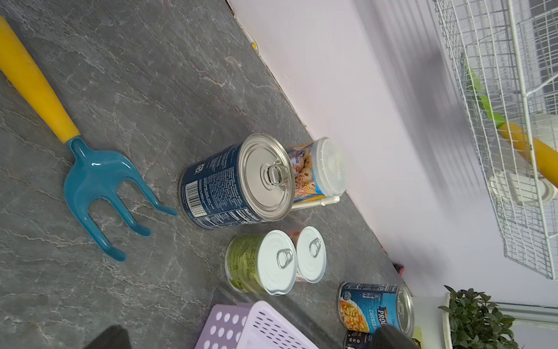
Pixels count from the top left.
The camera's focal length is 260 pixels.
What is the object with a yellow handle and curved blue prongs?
A hand garden fork

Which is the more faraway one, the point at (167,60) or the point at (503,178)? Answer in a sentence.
I'd go with the point at (503,178).

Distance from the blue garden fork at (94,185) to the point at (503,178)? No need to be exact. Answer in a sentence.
I'd say 497 mm.

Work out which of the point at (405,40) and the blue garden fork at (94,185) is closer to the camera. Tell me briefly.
The blue garden fork at (94,185), I think.

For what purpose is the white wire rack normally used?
It is normally used for storing and organising items.

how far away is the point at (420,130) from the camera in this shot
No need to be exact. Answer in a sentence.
It's roughly 553 mm from the lens.

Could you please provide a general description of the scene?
The photo shows a tilted view of a grey, veined surface beside a pale wall, with several cans, a hand tool and a perforated plastic basket resting on it. A white wire rack holding some items is on the wall side, and a leafy green plant is visible nearby.

